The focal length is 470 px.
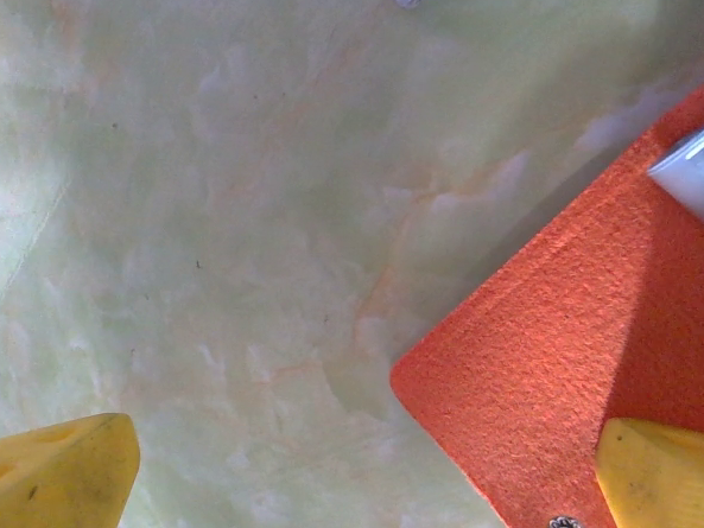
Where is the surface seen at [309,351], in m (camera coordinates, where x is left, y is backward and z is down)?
(0.011, -0.124, 0.023)

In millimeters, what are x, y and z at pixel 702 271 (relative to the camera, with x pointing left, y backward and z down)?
(-58, -75, 1)

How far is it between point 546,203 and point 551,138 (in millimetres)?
12

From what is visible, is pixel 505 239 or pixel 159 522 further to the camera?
pixel 159 522

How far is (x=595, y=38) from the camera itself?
0.250 ft

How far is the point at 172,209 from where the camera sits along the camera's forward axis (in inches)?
5.31

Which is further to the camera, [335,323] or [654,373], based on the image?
[335,323]

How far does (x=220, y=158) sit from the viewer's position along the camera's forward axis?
4.78 inches

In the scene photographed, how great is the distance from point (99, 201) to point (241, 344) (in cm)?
6.7

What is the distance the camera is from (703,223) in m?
0.073

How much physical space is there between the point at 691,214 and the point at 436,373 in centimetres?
5.8

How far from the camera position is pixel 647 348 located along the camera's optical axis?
0.082 metres

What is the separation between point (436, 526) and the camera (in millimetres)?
119

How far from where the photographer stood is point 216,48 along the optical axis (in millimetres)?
113

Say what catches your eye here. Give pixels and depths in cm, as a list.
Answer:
- card holder [540,385]: 9.4 cm

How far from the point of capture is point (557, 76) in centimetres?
8.0

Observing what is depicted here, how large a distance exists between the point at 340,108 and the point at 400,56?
17mm

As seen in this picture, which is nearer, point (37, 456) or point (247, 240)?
point (37, 456)
